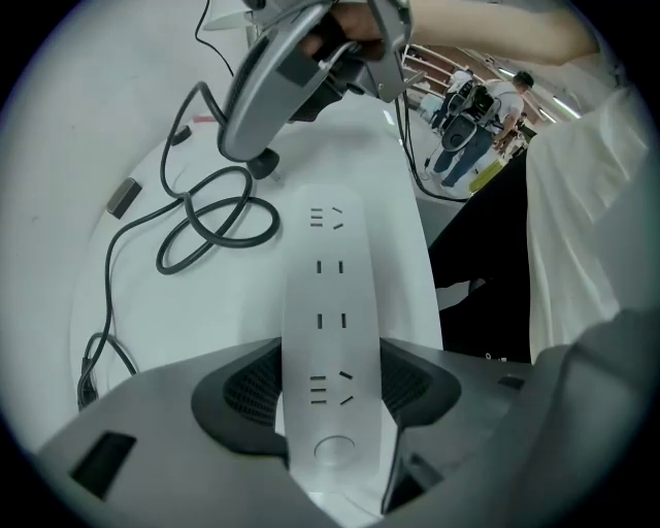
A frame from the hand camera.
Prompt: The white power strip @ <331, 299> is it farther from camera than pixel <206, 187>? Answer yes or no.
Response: no

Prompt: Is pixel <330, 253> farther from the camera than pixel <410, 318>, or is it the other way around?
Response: pixel <410, 318>

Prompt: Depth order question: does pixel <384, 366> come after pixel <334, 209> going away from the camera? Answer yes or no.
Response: no

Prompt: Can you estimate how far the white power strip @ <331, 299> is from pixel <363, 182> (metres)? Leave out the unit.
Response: 0.14

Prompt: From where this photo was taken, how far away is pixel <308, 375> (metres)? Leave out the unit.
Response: 0.07

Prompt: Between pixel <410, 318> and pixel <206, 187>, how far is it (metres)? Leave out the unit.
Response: 0.27

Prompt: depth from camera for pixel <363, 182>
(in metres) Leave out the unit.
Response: 0.16

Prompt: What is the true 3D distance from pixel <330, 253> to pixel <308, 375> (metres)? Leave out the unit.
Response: 0.07

